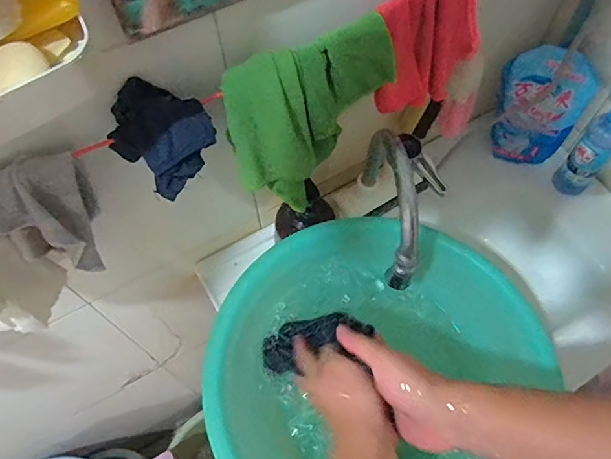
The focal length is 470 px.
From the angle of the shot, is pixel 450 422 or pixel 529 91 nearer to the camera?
pixel 450 422

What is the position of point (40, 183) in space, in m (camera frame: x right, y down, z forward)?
(-0.207, -0.036, 0.370)

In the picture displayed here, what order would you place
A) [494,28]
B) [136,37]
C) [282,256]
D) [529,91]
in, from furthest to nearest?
1. [494,28]
2. [529,91]
3. [282,256]
4. [136,37]

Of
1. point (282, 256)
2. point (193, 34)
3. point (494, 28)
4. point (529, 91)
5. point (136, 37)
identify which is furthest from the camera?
point (494, 28)

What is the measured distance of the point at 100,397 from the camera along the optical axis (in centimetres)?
84.8

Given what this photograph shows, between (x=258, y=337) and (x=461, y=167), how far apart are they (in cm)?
44.4

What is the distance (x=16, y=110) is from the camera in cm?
25.9

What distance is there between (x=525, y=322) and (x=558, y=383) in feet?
0.221

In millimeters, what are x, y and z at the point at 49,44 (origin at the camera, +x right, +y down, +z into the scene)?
(-152, -110, 281)

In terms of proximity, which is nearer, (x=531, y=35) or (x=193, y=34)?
(x=193, y=34)

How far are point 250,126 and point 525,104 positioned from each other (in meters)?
0.463

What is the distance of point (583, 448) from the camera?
34.4 centimetres

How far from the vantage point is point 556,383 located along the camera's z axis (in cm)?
47.4

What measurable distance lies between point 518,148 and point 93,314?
664 millimetres

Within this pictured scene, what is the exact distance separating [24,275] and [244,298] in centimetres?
22.3

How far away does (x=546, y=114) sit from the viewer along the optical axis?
0.680 meters

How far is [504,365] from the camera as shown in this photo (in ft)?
1.720

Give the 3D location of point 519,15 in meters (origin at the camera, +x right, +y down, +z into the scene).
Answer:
(0.322, -0.321, 0.713)

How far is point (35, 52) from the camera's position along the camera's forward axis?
0.879 feet

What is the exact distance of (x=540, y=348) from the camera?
49.5 cm

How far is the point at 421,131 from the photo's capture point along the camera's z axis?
2.145 ft

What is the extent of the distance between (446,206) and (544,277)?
18.4cm

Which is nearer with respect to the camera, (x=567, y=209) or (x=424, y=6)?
(x=424, y=6)
